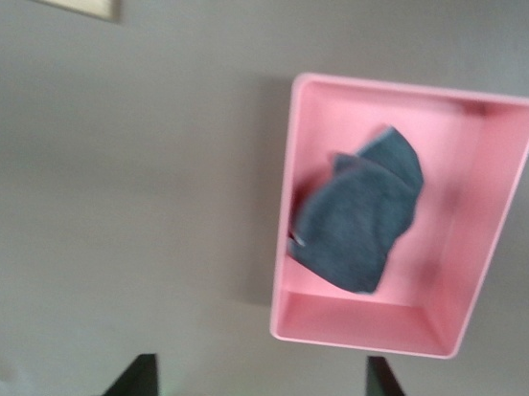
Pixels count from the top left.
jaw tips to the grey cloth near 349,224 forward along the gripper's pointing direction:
33.5 centimeters
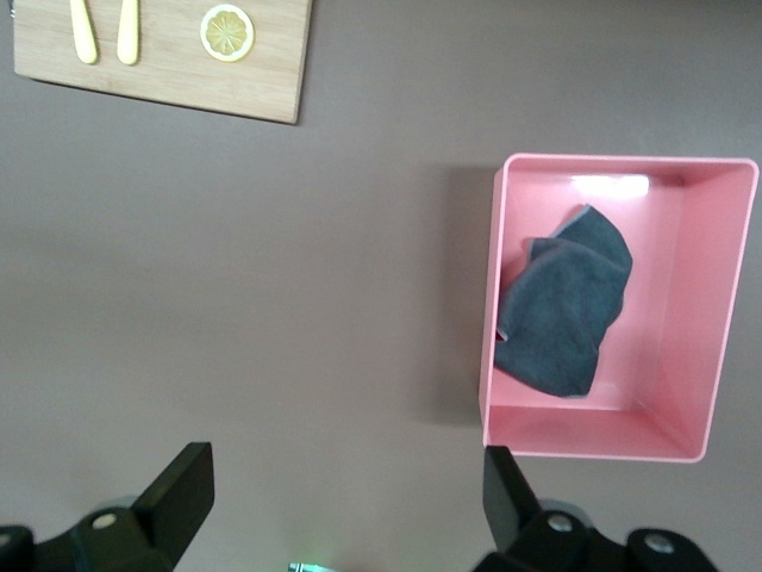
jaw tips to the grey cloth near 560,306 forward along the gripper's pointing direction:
38.1 centimeters
